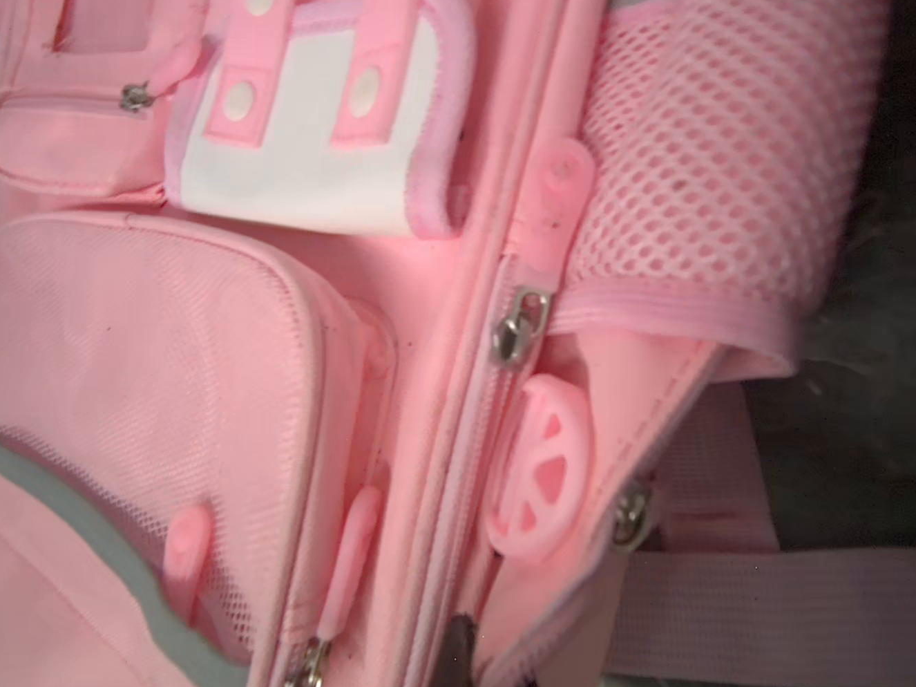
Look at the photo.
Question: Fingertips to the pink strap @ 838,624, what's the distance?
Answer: around 8.6 cm

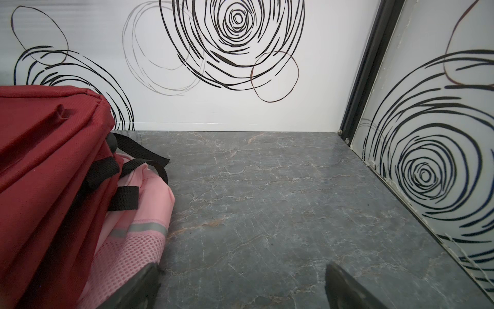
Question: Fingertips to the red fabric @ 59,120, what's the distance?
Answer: around 20.6 cm

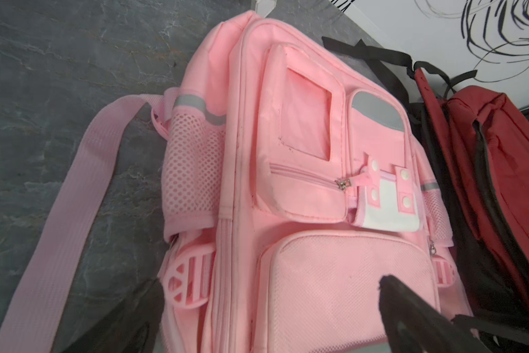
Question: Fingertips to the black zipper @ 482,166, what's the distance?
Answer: around 37.4 cm

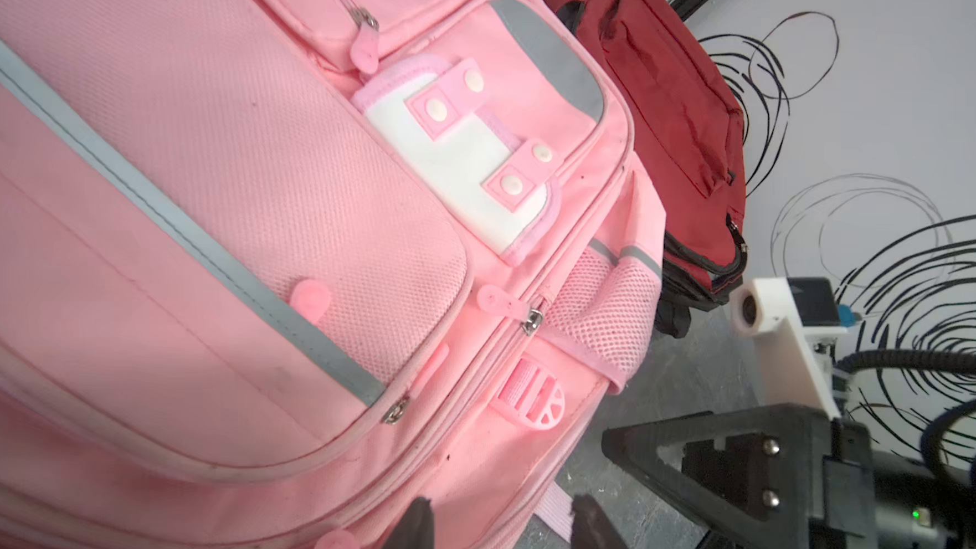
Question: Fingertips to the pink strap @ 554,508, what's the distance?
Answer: around 18.7 cm

